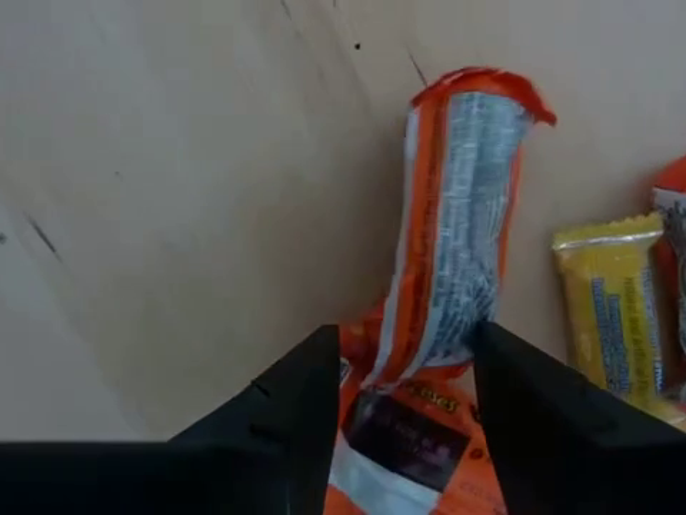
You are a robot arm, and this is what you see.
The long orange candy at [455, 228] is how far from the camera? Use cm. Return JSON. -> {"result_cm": 9.6}
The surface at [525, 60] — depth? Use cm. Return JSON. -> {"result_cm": 11.3}
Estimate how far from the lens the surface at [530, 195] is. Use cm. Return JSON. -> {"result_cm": 11.7}
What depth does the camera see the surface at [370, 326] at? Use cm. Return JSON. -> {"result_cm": 10.8}
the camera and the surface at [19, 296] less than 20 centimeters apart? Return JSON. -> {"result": true}
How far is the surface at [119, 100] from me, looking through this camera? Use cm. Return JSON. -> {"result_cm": 11.2}
